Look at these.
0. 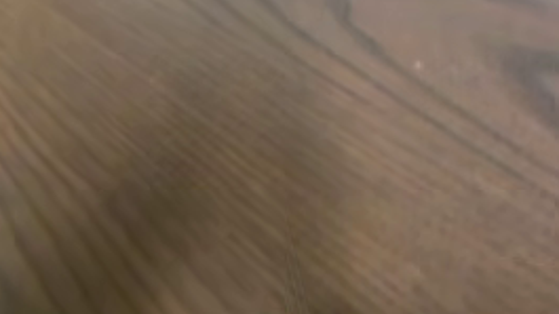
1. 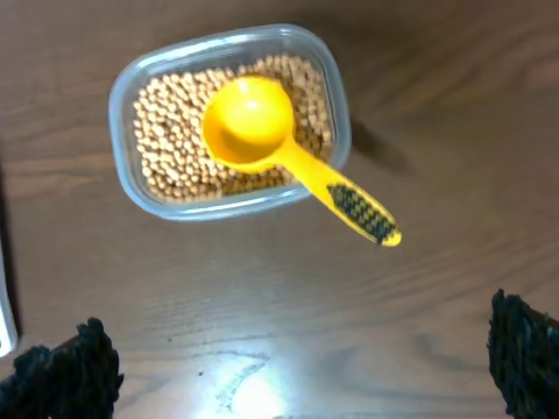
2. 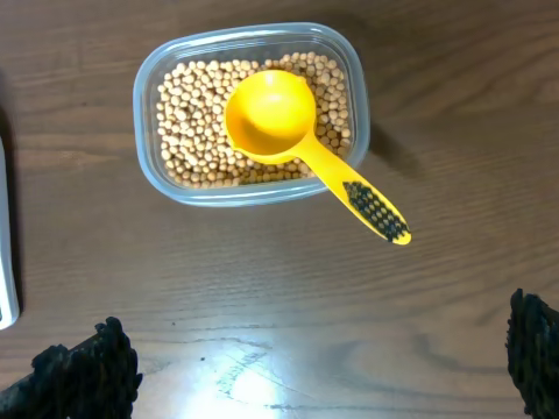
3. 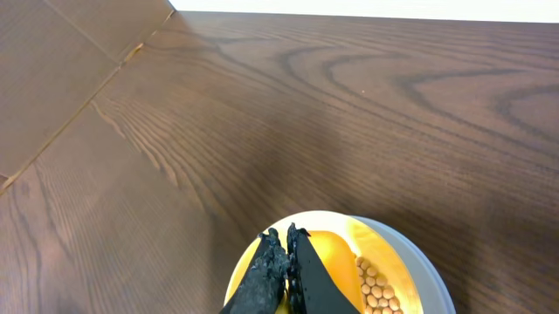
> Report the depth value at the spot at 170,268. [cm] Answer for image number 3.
About 32.8 centimetres.
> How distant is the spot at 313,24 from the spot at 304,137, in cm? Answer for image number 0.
About 8.0 centimetres.
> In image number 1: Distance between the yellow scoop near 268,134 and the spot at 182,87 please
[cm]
About 7.4 centimetres.
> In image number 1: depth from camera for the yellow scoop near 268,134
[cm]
About 25.8 centimetres.
